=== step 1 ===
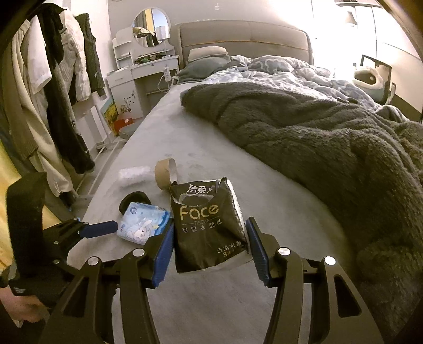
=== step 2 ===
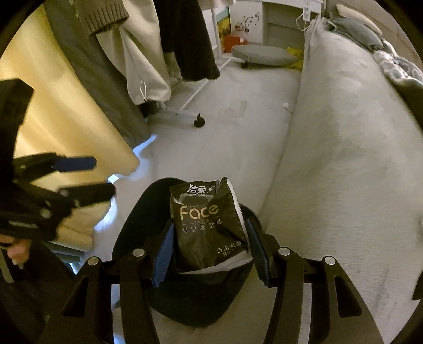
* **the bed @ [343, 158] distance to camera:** 4.7 inches.
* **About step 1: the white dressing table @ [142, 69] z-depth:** 47.9 inches.
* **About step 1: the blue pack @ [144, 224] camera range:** 7.8 inches.
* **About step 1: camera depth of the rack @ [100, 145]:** 49.8 inches.
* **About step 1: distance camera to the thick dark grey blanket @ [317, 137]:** 7.3 inches.
